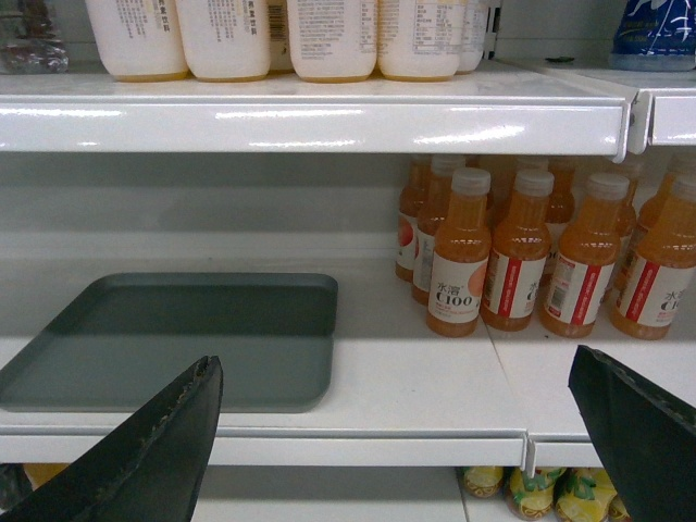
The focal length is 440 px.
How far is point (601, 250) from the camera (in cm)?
47.2
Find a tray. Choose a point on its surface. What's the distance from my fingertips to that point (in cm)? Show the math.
Where the fingertips would meet: at (396, 366), depth: about 10.1 cm
Tray: at (264, 339), depth: about 51.7 cm
Forward = object depth - fingertip depth = 51.7 - 10.1 = 41.6 cm
Right of the fingertips: about -11.9 cm
Down from the fingertips: about 6.3 cm
Distance = sqrt(forward^2 + right^2 + down^2) = sqrt(41.6^2 + (-11.9)^2 + 6.3^2) = 43.7 cm
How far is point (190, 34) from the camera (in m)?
0.312
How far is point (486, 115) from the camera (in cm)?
26.5
